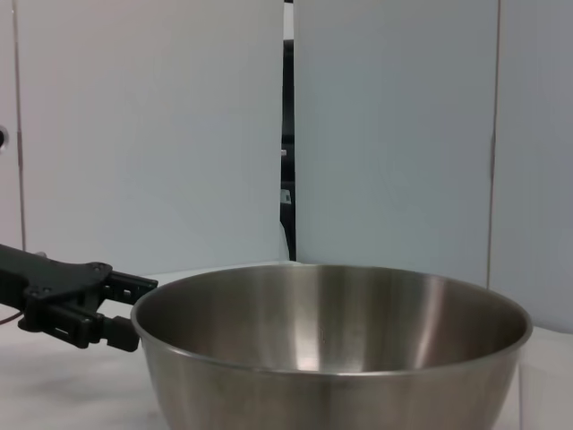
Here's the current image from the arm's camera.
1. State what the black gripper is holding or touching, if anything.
Holding nothing visible; its tip is at the bowl's rim
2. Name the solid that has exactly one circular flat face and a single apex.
A cone
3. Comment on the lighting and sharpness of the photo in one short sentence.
The light is soft and even, and the image is slightly soft and grainy.
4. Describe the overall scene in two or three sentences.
A shiny metal bowl sits on a white surface in the foreground, with a black mechanical gripper reaching in from the left. Behind them stand plain pale panels, with a narrow dark gap between two of them.
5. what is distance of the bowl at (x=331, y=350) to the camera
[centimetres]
39.8 cm
